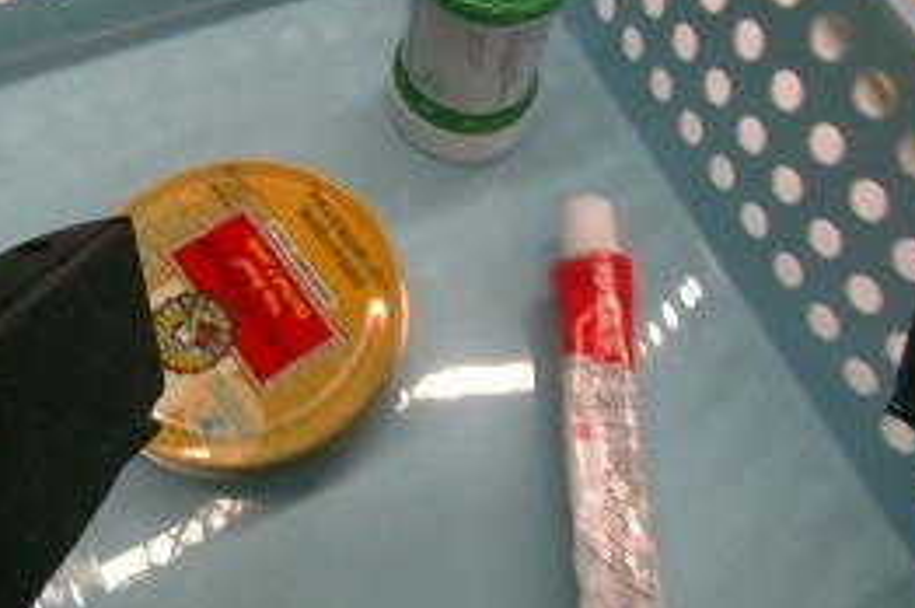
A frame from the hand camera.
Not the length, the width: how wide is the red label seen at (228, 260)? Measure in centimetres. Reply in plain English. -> The breadth of the red label seen at (228, 260) is about 1.5 cm.
